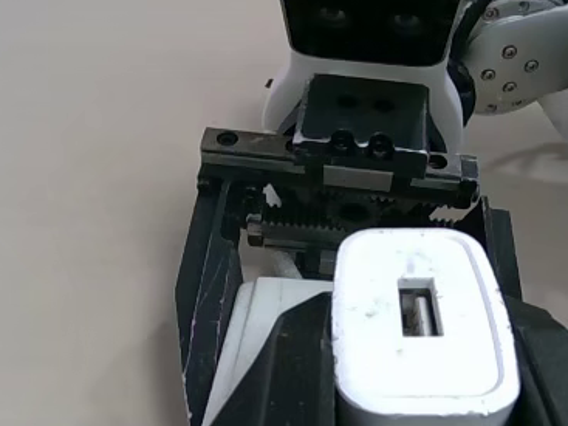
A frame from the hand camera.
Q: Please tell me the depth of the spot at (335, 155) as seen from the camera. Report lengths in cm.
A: 15.6cm.
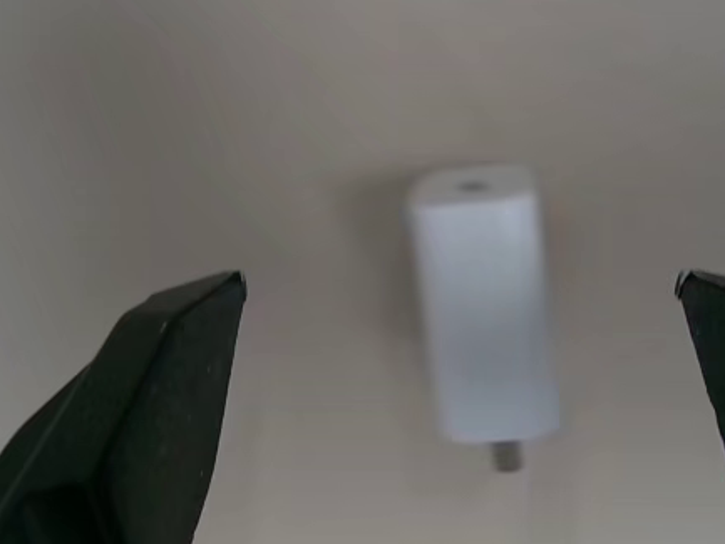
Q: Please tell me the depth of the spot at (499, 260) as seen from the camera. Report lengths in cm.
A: 11.6cm.
